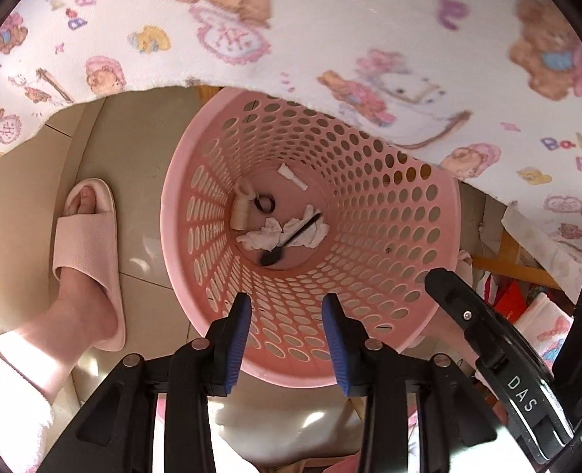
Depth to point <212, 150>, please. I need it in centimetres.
15.0 centimetres
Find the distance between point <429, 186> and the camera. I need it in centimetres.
19.9 centimetres
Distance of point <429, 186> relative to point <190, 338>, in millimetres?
393 millimetres
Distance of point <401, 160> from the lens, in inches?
8.5 inches
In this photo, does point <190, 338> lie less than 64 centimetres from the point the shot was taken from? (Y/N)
Y
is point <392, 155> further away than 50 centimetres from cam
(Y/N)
N
